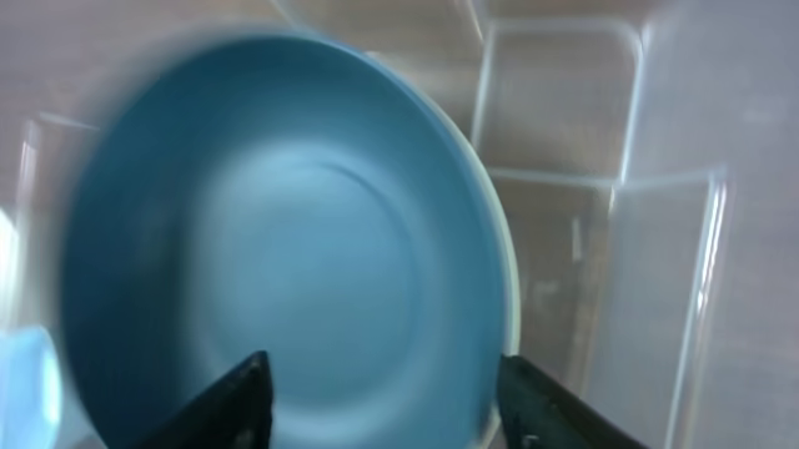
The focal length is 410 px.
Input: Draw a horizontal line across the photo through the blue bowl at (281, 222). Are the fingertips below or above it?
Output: below
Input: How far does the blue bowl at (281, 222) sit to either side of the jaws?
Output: 5.6 cm to the left
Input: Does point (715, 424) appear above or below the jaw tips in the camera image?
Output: below
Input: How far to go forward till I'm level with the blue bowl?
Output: approximately 10.7 cm
